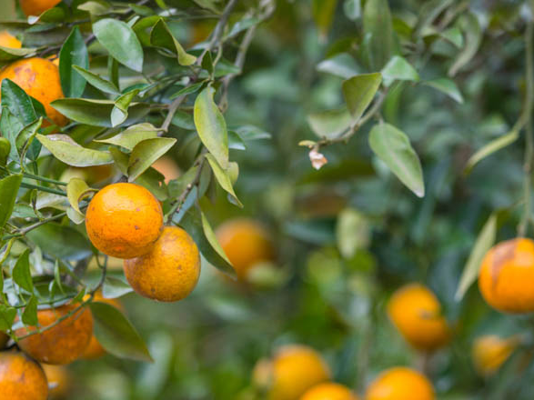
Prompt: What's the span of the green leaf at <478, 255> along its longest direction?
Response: 8.1 centimeters.

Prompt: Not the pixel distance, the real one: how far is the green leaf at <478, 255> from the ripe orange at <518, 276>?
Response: 4.2 centimeters.

